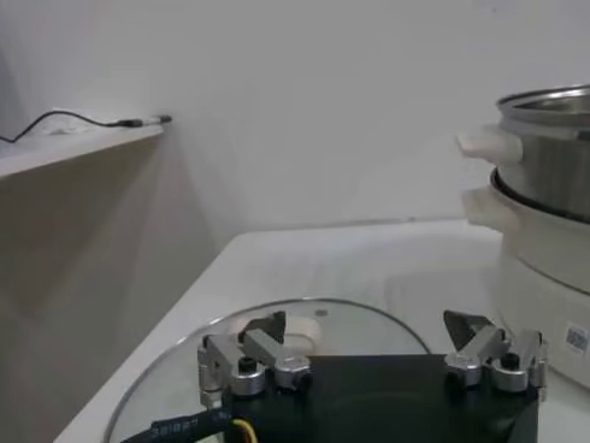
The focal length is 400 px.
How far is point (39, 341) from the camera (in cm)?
84.4
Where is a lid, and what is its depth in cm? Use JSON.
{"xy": [332, 326], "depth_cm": 42.2}
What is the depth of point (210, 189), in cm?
70.6
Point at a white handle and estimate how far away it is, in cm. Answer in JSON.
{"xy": [493, 145], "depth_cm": 31.9}
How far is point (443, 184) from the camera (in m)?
0.674
